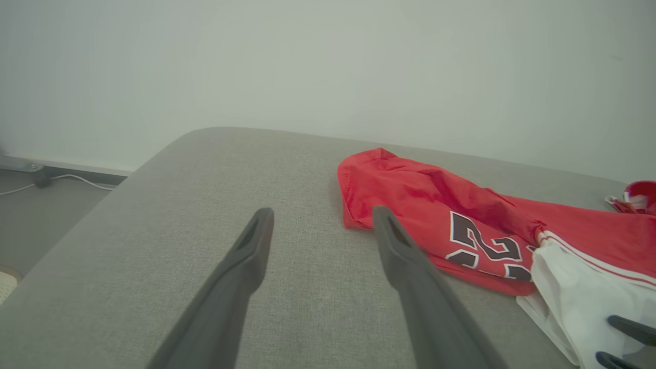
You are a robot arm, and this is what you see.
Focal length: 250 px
The distance from the camera to pixel column 565, row 336 is 9 in.
Pixel column 481, row 285 lies at roughly 10 in from the camera.
Ranking pixel column 538, row 324 and pixel column 311, row 82 by depth, the farther comes out as pixel column 311, row 82.
The distance of pixel column 481, row 285 from pixel column 82, row 110 is about 42 in.
